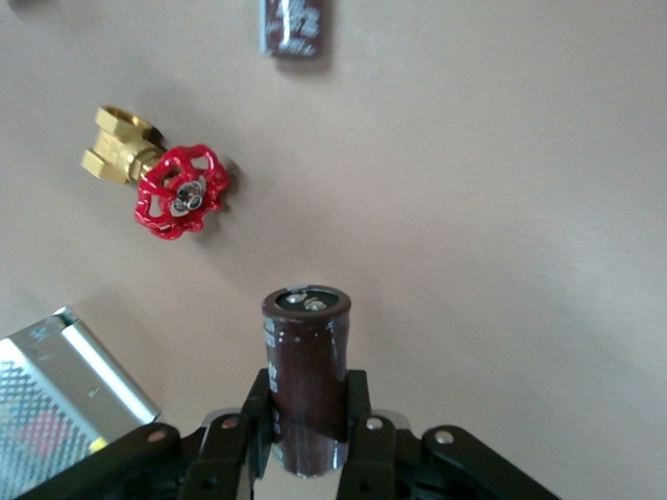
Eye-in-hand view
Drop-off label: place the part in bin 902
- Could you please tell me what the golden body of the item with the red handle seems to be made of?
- Metal, likely brass
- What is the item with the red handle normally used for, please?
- Controlling the flow of fluid
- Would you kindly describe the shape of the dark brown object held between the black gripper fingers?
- It is an upright cylinder with a flat, round top.
- Checking: how far is the dark brown electrolytic capacitor located at [305, 365] from the spot at [192, 175]? Roughly is fine.
- Estimated: 11 centimetres.
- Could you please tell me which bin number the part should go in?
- Bin 902
- Tell me whether the dark brown electrolytic capacitor located at [305, 365] is closer to the camera than the brass valve located at [168, 188]. Write 1 for yes and 0 for no.
- 1
